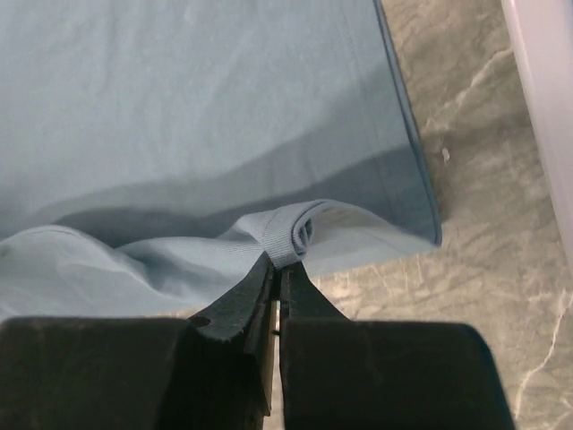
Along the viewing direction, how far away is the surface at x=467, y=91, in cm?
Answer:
18.8 cm
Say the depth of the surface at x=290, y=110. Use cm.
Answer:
22.4 cm
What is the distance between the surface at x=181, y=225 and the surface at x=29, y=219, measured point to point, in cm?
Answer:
18.9 cm
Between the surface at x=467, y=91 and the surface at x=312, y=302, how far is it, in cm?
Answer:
16.1 cm
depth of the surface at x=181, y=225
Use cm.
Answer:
28.8 cm
